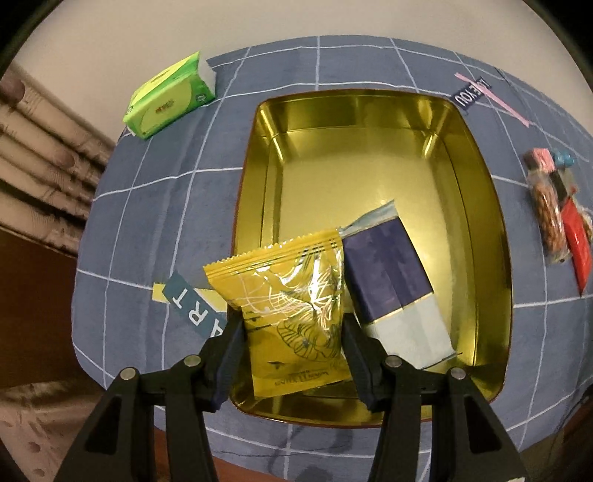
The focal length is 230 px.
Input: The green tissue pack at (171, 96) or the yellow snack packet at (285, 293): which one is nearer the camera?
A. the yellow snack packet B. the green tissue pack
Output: A
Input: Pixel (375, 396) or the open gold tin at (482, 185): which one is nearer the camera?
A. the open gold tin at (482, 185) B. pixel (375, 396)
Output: B
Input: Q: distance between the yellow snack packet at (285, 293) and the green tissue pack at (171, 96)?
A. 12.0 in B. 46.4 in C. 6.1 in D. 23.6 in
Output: A
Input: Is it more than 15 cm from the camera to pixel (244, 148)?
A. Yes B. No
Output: A
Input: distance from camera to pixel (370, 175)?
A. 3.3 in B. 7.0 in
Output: B
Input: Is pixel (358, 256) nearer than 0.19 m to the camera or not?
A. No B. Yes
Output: B
